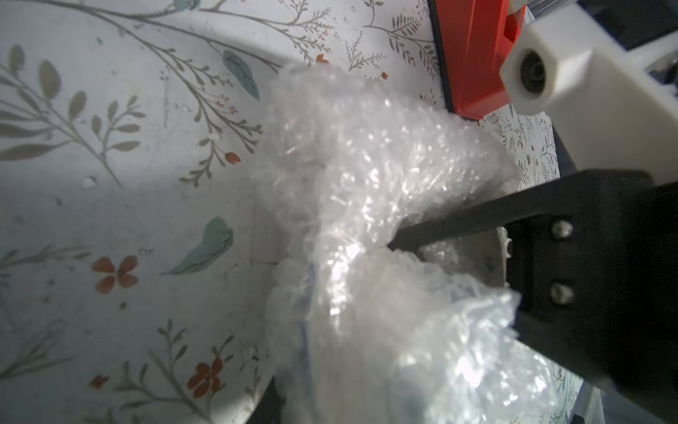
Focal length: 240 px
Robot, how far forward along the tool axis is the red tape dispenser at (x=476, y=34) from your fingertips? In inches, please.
7.5 inches or so.
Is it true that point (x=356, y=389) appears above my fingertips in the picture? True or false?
False.
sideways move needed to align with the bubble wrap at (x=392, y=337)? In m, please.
It comes to 0.015 meters right.
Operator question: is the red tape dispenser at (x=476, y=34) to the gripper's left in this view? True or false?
False.
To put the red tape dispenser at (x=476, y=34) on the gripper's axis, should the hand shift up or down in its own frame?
Go up.
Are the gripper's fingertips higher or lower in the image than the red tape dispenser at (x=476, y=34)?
In the image, the gripper's fingertips appear lower than the red tape dispenser at (x=476, y=34).
